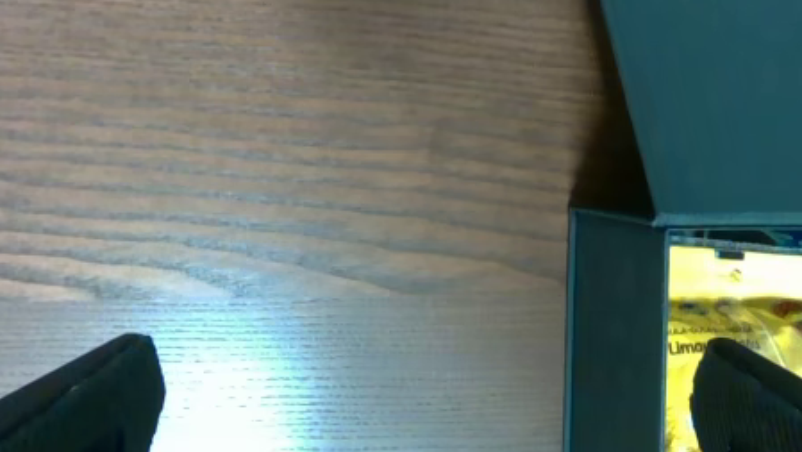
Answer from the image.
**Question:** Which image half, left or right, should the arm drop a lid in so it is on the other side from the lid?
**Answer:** Left.

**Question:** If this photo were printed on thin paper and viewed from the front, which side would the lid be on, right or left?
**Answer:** Right.

